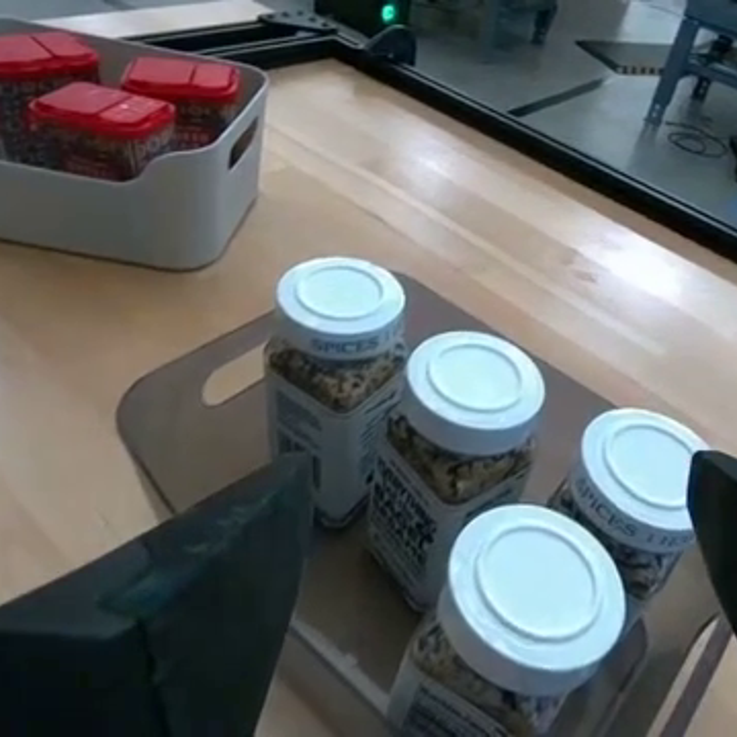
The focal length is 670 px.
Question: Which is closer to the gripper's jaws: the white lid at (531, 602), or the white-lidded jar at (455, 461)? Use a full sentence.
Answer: Of the white lid at (531, 602) and the white-lidded jar at (455, 461), the fingers are closer to the white lid.

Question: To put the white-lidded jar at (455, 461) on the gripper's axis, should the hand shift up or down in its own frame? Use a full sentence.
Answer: In the gripper's own frame, pointing straight at the white-lidded jar at (455, 461) requires the gripper to move down.

